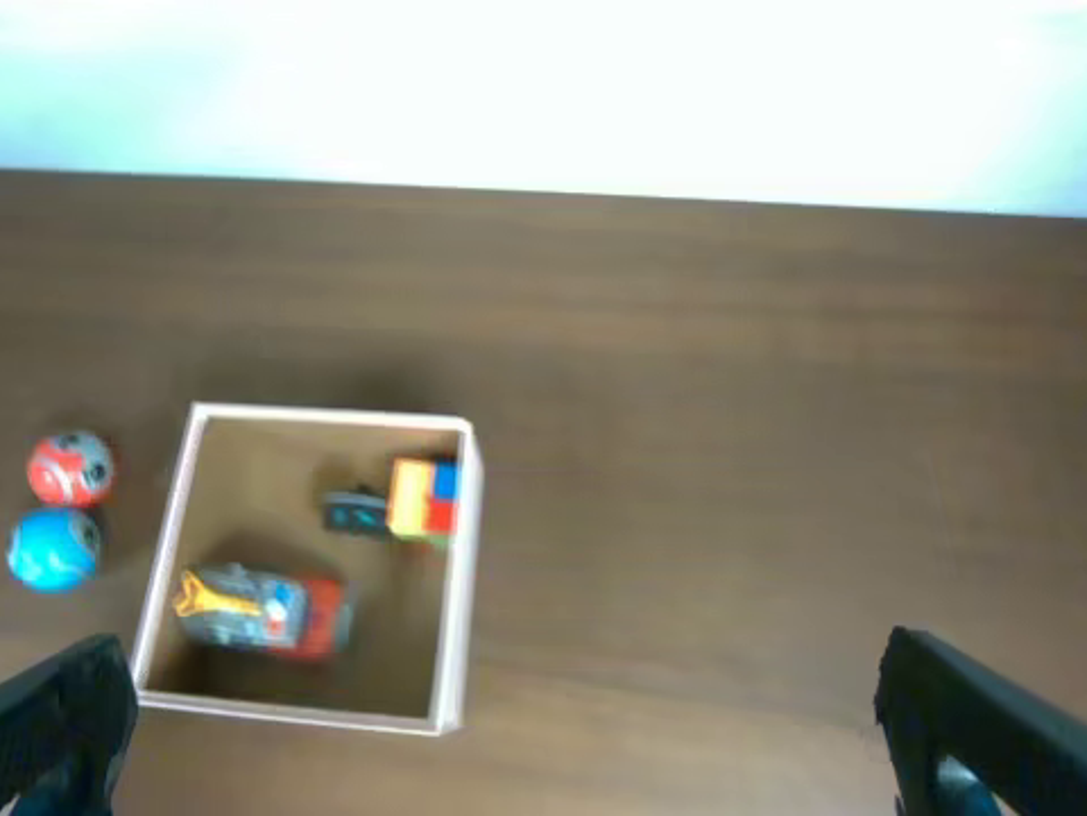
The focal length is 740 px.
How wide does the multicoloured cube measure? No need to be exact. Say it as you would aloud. Forty-six millimetres
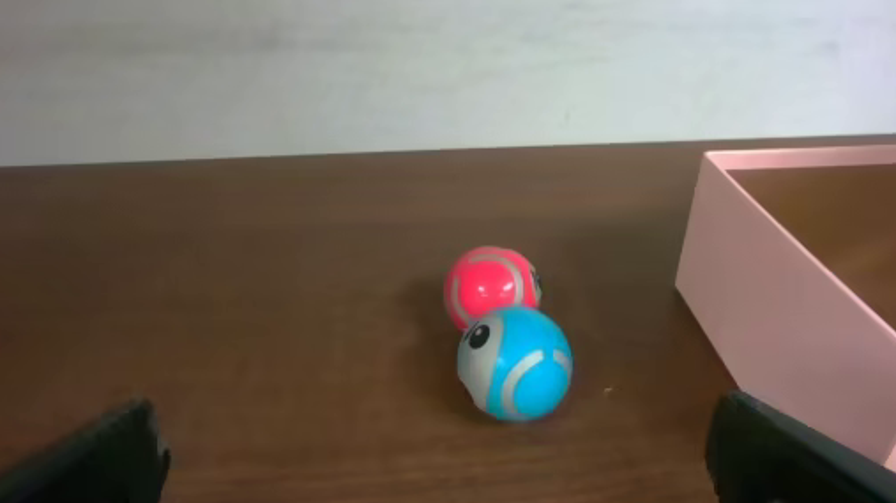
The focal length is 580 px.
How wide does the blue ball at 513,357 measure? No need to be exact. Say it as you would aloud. Fifty-six millimetres
